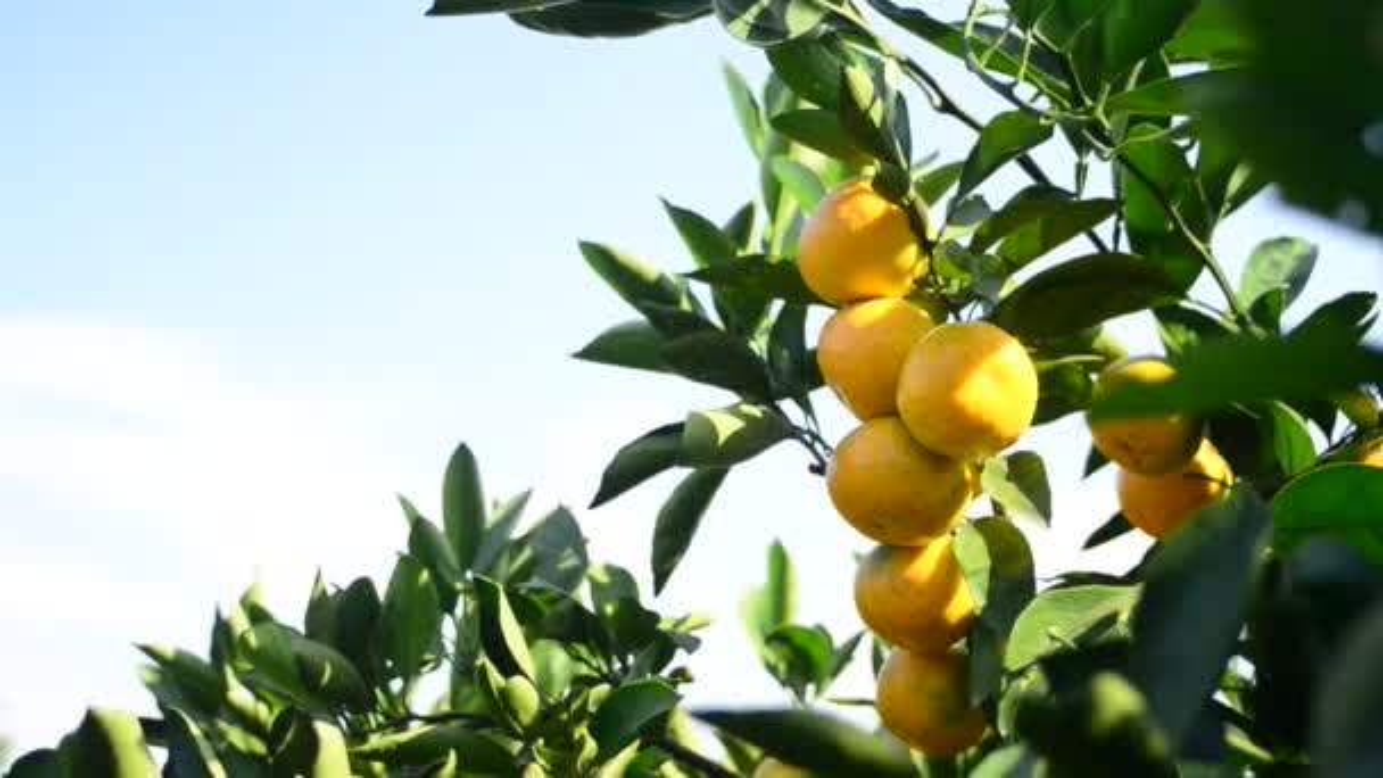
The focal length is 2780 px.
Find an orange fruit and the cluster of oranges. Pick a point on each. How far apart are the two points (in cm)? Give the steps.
Orange fruit: pixel (967, 390), depth ≈ 123.1 cm
Cluster of oranges: pixel (908, 449), depth ≈ 129.5 cm
Offset in the image plane ≈ 3.5 cm
Depth offset = 129.5 - 123.1 = 6.4 cm
Distance = sqrt(offset in the image plane^2 + depth offset^2) = sqrt(3.5^2 + 6.4^2) = 7.3 cm
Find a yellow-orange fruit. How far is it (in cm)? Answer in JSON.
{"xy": [895, 485], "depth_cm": 128.7}
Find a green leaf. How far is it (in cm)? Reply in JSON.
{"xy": [1197, 599], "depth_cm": 80.3}
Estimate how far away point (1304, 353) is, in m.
0.684
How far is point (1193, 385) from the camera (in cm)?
69.3
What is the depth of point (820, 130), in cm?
133.3
